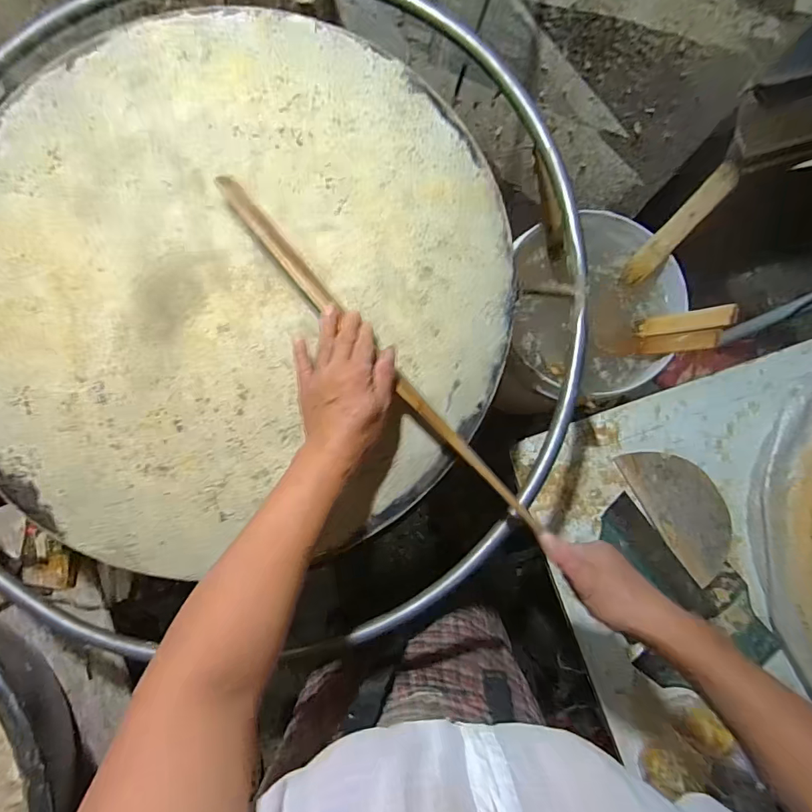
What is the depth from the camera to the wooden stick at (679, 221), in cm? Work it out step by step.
Opposite edges: (737, 167), (624, 284)
Physical size across the view ≈ 23.7 cm
Size in pixels = √((737 - 624)² + (284 - 167)²) = 163 px
Focal length ≈ 460 px
Distance = focal length × physical size / size in pixels = 460 × 23.7 / 163 = 66.9 cm
